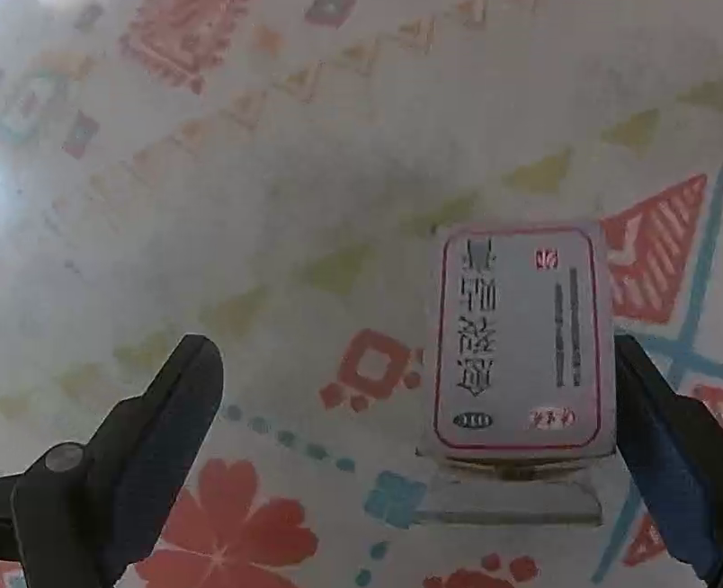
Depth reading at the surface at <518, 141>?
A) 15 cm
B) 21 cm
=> A
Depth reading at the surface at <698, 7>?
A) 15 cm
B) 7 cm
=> A
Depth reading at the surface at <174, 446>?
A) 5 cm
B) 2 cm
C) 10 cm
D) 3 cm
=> C
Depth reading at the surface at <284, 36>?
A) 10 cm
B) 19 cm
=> B
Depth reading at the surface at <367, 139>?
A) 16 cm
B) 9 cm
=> A
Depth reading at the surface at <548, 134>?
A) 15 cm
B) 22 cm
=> A
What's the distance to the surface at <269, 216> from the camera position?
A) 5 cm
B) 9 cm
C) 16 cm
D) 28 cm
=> C
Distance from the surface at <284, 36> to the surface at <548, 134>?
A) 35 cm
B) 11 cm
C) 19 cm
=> B
